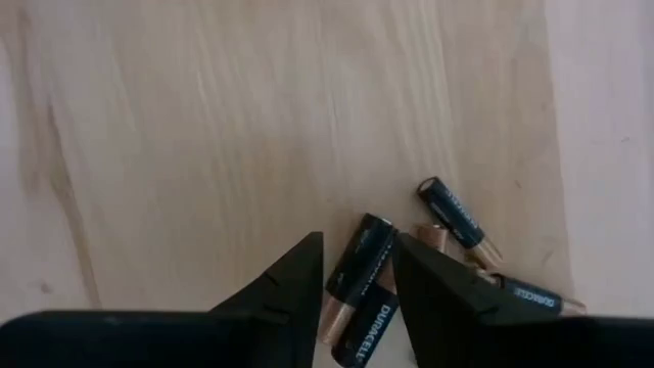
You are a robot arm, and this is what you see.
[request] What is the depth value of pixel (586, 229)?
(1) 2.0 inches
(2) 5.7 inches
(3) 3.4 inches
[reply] 2
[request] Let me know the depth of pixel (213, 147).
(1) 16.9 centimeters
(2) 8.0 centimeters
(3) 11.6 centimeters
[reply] 3
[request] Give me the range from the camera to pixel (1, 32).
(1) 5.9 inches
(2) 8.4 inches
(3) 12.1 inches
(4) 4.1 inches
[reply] 4
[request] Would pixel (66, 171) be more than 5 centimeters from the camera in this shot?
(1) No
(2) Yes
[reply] 2
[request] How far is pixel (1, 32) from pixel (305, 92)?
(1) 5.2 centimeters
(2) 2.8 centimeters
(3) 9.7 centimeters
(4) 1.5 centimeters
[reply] 3
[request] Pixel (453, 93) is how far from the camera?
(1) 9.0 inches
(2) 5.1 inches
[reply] 2
